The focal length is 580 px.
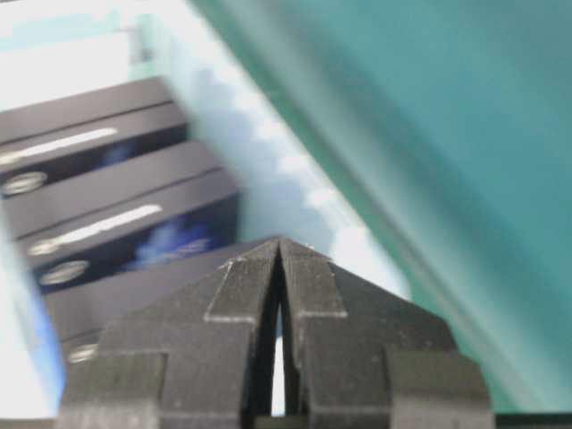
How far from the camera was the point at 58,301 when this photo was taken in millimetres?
303

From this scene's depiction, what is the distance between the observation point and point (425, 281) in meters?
0.490

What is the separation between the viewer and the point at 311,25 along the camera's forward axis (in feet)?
1.943

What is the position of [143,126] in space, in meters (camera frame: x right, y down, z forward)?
(-0.099, -0.061, 0.403)

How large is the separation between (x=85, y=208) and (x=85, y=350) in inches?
3.61

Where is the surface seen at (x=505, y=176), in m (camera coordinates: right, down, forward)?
(0.156, -0.027, 0.416)

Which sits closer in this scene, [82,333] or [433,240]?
[82,333]

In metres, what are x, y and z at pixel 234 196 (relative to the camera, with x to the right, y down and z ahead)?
(-0.032, -0.012, 0.369)

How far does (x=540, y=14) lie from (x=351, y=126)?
0.717ft

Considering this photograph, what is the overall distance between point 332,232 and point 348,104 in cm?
27.9

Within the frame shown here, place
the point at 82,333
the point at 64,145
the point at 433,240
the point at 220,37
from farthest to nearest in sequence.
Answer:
the point at 220,37 > the point at 433,240 > the point at 64,145 > the point at 82,333

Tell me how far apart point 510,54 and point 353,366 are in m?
0.365

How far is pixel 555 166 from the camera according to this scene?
0.378m

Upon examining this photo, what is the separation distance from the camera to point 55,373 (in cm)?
28.5

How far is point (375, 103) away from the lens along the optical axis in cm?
52.9

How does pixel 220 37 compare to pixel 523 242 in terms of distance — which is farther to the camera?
pixel 220 37

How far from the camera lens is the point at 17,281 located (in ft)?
1.060

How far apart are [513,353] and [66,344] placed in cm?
31.8

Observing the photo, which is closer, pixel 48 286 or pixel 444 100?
pixel 48 286

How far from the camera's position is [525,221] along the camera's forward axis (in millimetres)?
407

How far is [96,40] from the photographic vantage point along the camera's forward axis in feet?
1.430

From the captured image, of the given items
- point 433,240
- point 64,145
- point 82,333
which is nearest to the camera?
point 82,333

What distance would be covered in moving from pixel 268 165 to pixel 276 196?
19 millimetres
